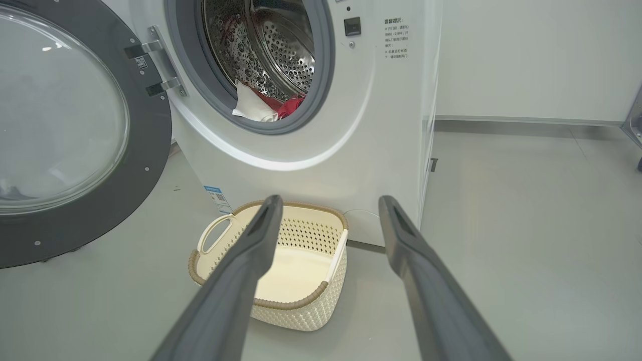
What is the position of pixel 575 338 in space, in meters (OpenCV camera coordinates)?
(0.351, 0.220, 0.313)

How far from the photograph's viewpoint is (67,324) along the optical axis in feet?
1.589

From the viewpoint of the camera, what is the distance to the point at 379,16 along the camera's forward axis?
0.256m

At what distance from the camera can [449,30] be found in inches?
26.31

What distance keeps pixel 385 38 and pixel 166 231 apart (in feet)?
2.337

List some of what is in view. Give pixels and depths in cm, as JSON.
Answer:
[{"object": "white front-loading washing machine", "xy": [361, 125], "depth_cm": 33.8}]

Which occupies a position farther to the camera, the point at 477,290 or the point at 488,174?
the point at 488,174

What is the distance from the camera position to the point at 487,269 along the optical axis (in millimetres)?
422

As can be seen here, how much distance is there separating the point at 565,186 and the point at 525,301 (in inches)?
13.31

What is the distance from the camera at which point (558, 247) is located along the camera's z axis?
426mm

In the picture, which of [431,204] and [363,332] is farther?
[431,204]

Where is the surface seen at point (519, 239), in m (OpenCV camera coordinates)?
(0.379, 0.118, 0.457)

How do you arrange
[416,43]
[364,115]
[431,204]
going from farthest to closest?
[431,204] → [364,115] → [416,43]

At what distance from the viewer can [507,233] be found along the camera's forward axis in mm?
473

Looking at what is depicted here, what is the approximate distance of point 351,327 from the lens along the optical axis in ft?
1.276

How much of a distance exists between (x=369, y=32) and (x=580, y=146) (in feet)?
2.447

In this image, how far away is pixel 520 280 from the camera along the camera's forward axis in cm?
39.5

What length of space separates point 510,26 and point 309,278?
30.65 inches
